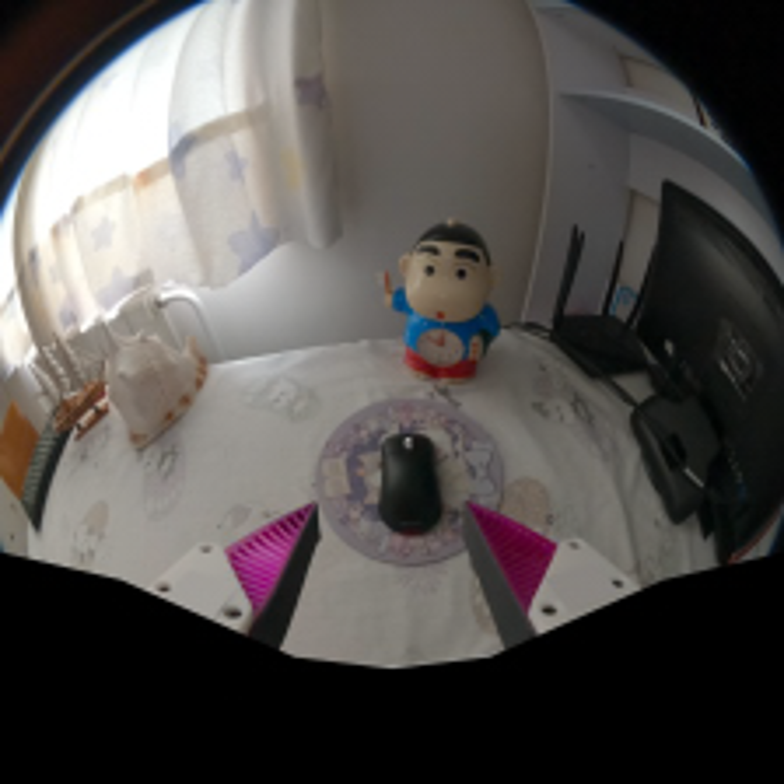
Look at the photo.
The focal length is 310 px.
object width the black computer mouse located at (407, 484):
6.1 cm.
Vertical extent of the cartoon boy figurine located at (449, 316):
21.4 cm.
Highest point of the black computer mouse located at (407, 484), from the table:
2.9 cm.
